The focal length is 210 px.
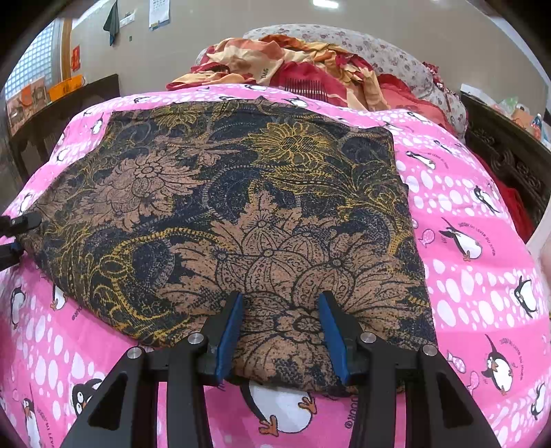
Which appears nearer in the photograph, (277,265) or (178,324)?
(178,324)

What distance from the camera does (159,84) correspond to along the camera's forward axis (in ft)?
3.279

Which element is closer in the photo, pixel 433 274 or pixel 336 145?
pixel 433 274

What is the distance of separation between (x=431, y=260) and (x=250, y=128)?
223 mm

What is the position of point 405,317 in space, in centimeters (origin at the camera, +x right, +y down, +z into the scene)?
(7.1, 4.1, 9.6)

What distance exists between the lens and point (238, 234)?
0.140 metres

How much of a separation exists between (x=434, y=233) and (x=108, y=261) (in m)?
0.274

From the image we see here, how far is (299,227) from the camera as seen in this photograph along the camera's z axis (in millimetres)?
144

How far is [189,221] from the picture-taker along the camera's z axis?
0.467ft

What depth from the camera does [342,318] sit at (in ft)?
0.293

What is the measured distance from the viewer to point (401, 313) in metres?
0.098

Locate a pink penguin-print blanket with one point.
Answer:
[482, 192]

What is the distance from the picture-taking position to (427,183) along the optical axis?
0.651 feet

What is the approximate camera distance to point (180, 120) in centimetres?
22.8

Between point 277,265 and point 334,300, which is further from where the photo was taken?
point 277,265

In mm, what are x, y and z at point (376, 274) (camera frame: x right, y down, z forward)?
(59, 19, 115)

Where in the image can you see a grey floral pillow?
(385, 55)

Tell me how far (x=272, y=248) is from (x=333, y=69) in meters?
0.766

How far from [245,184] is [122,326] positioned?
5.43 inches
